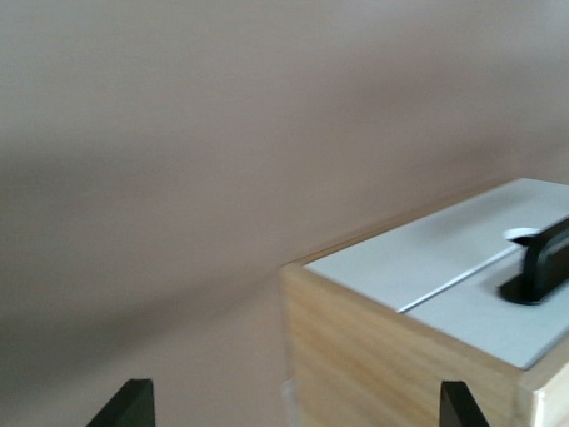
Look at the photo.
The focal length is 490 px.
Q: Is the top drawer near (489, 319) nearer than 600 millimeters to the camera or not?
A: Yes.
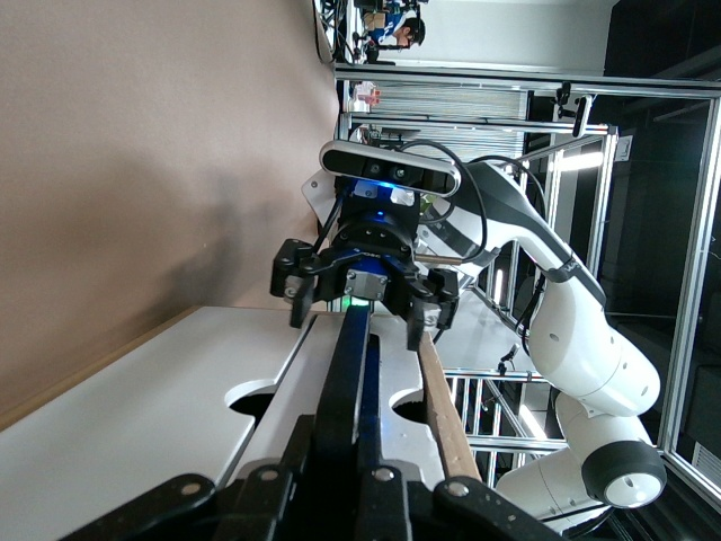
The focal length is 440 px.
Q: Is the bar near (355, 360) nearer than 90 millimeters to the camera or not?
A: No.
